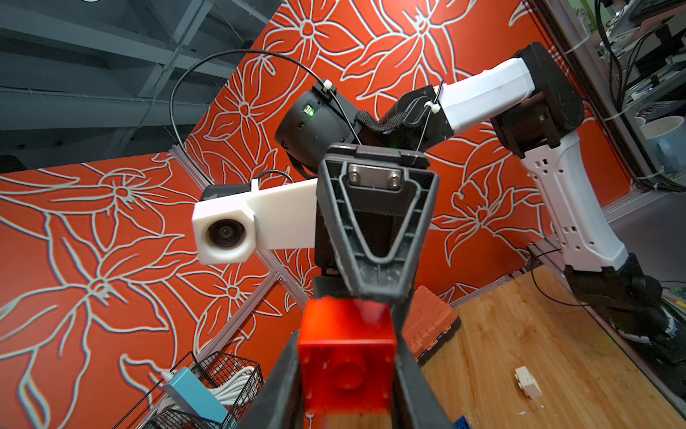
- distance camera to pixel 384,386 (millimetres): 73
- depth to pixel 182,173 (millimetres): 798
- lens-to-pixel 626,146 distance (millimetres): 543
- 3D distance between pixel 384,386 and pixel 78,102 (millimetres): 2800
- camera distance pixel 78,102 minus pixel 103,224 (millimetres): 1254
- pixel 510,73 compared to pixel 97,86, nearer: pixel 510,73
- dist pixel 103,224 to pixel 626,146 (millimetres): 1211
